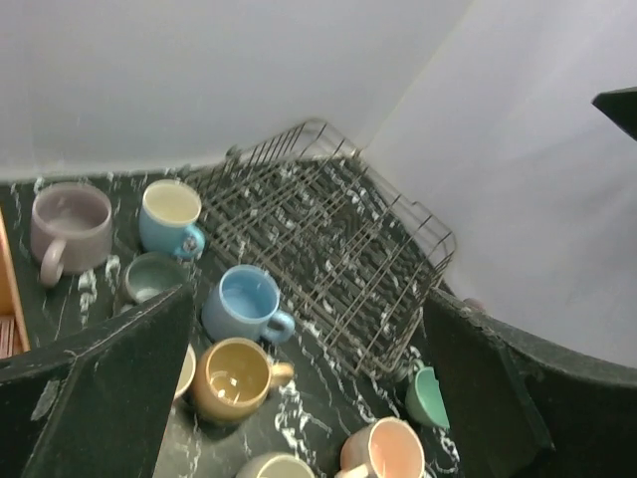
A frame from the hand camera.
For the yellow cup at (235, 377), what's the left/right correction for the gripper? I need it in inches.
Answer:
Left by 4.2 inches
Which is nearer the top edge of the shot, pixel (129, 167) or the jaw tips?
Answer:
Pixel (129, 167)
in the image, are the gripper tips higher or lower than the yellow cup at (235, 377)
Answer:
Higher
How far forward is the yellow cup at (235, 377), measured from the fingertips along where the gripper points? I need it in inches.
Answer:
4.8 inches
